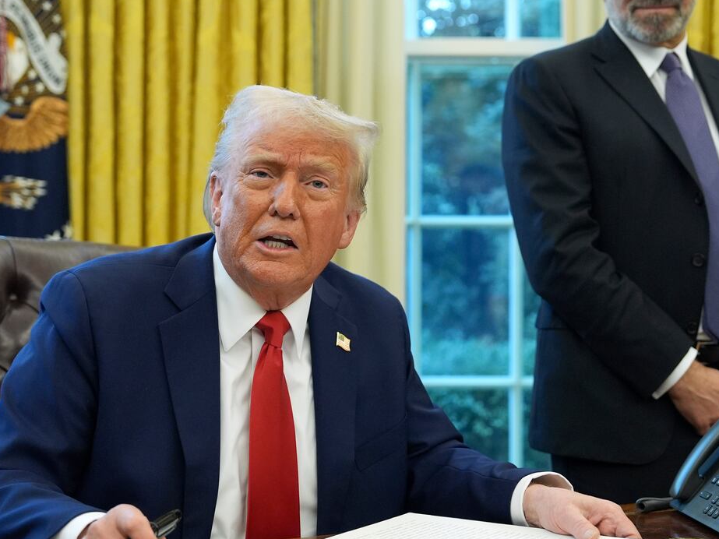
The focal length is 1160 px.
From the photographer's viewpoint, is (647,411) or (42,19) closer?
(647,411)

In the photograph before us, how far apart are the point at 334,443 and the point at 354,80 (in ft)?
6.91

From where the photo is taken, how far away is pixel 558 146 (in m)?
2.51

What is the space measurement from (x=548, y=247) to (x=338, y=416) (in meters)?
0.83

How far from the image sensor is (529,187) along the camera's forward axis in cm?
248

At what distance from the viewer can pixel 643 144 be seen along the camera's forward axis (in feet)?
8.14

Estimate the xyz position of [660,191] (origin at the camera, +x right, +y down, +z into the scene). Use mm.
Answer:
(640, -165, 2475)

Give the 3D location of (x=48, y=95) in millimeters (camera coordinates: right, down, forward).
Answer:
(-892, -500, 3343)

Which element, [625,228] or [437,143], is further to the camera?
[437,143]

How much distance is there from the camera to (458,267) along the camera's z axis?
4.00m

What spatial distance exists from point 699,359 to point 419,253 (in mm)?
1607

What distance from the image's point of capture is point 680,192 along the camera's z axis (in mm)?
2480

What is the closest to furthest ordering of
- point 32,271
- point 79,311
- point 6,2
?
point 79,311 < point 32,271 < point 6,2

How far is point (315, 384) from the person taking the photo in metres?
1.76

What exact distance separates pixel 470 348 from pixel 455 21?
44.1 inches

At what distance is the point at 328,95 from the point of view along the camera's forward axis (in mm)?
3691

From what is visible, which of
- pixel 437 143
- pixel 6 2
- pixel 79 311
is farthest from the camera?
pixel 437 143

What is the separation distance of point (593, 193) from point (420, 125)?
1.54 meters

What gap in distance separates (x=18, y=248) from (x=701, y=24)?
2.41m

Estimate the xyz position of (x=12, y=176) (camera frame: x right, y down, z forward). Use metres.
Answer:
(-0.98, -0.26, 3.29)

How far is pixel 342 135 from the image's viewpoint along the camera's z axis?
1.79m

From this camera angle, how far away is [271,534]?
165 cm

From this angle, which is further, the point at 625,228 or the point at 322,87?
the point at 322,87
